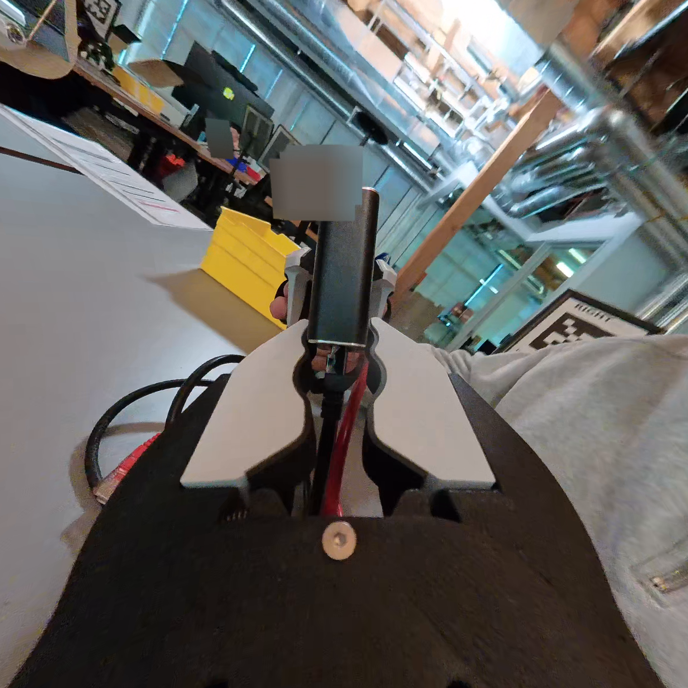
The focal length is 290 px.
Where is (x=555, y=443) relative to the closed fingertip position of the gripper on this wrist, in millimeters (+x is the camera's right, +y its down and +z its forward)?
(220, 111, 153)

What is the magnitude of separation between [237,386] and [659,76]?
4.014 metres

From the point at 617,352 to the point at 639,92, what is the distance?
3.554 meters

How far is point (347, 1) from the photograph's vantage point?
3947mm

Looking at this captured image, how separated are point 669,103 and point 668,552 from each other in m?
3.884

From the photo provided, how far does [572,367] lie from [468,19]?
9.744ft

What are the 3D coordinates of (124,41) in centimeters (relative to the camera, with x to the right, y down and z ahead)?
(-284.8, -393.3, 375.2)

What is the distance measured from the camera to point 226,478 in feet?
0.210

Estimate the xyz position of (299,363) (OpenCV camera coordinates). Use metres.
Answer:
(-0.015, 0.007, 0.098)

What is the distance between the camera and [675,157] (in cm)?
201.2

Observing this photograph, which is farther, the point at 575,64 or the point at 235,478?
the point at 575,64

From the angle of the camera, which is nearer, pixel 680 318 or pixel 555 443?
pixel 555 443

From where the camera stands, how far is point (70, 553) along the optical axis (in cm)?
12.7

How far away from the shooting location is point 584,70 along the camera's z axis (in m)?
1.970

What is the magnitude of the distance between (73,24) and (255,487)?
1.480 ft

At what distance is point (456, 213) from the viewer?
269.1cm

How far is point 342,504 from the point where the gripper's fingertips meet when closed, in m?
0.185

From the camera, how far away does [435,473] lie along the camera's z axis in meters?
0.064

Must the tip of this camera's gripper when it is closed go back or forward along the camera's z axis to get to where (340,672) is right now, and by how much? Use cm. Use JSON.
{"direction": "back", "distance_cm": 10.7}

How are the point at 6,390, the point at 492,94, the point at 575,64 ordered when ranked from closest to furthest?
1. the point at 6,390
2. the point at 575,64
3. the point at 492,94

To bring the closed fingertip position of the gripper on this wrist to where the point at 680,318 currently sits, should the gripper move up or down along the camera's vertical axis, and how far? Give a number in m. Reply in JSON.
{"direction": "up", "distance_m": 0.187}

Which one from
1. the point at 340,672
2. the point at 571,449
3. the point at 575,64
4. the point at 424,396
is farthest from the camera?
the point at 575,64

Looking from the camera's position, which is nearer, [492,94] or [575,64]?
[575,64]

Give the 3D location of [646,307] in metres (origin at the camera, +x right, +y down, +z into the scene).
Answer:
(2.621, -0.318, 2.497)

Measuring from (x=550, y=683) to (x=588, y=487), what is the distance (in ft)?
0.996

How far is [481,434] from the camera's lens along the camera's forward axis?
0.240 feet

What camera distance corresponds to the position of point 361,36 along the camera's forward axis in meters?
3.723
